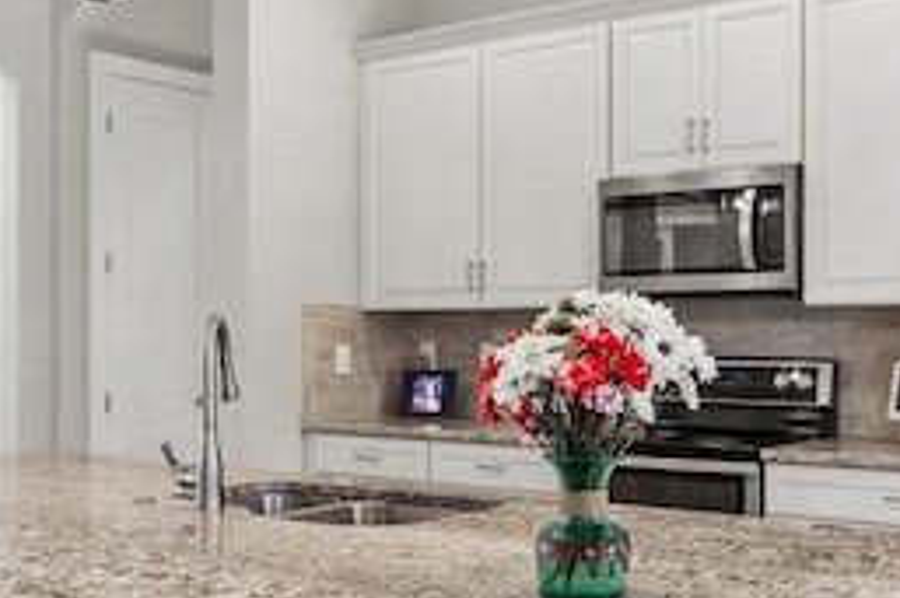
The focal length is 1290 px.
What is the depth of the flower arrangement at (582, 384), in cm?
153.3
